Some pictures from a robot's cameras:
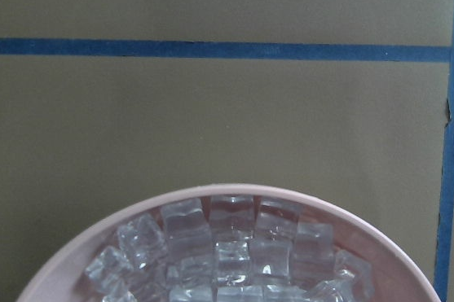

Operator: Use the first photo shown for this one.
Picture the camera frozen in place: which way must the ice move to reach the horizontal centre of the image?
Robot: right
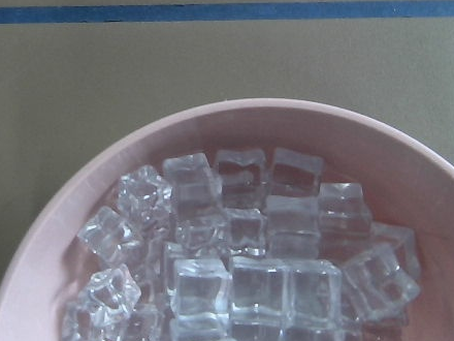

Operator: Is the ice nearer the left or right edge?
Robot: left
